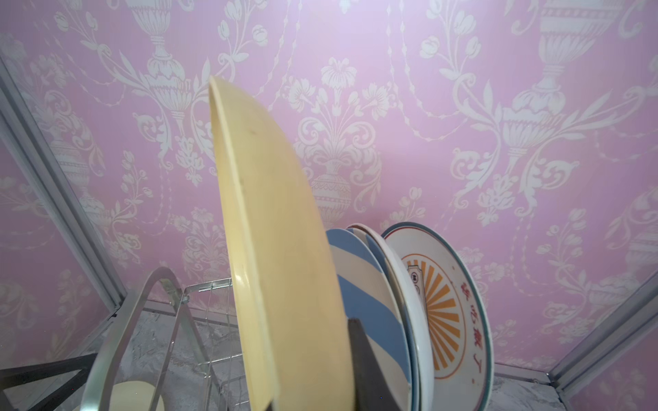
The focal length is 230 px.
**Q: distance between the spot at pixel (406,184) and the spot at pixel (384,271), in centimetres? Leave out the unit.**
23.6

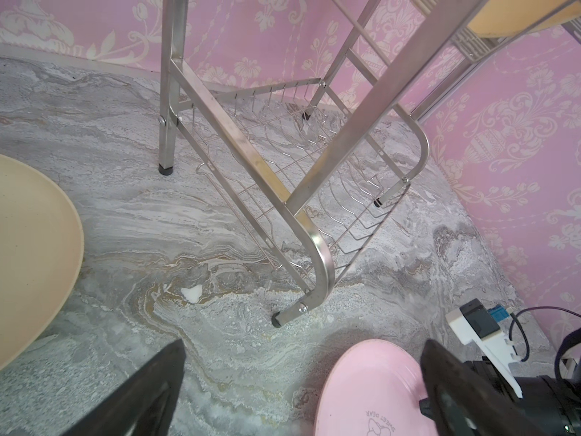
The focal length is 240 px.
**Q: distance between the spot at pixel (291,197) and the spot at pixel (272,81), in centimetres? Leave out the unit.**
41.4

